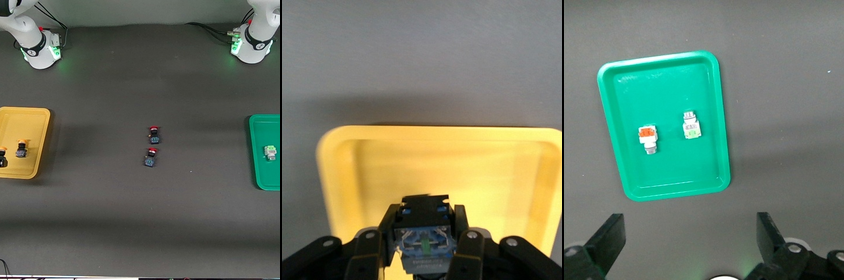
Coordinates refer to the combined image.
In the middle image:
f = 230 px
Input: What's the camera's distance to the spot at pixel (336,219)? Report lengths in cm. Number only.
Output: 26.5
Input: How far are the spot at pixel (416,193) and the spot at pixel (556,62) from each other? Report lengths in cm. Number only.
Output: 21.6
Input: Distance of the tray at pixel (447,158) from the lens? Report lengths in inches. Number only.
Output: 10.4
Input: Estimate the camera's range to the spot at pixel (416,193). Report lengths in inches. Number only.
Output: 11.2
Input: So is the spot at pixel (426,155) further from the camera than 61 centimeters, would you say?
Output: No.
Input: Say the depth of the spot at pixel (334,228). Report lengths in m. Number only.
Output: 0.270
